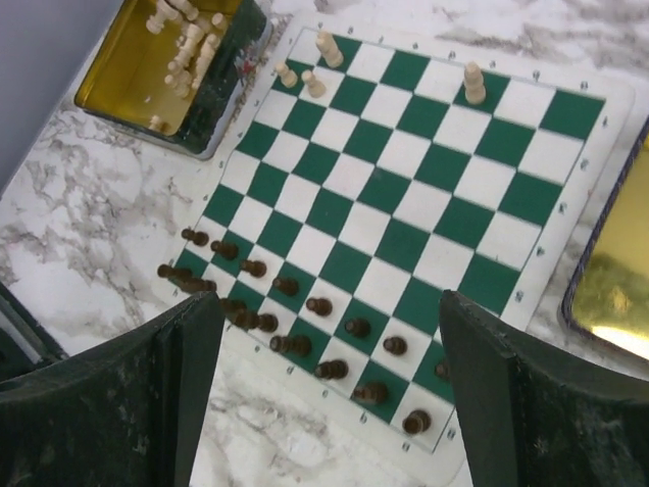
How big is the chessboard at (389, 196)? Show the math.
Real span ≈ 33.4 cm
Endpoints: (296, 393), (462, 45)
Span in pixels = √((462 − 296)² + (393 − 45)²) = 386 px
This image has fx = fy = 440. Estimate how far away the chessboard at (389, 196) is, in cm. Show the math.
Depth = focal length × real span ÷ span in pixels = 440 × 33.4 ÷ 386 = 38.1 cm
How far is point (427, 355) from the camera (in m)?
0.34
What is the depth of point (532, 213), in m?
0.34
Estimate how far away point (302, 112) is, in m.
0.43
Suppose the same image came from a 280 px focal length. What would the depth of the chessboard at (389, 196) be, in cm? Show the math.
Depth = focal length × real span ÷ span in pixels = 280 × 33.4 ÷ 386 = 24.2 cm
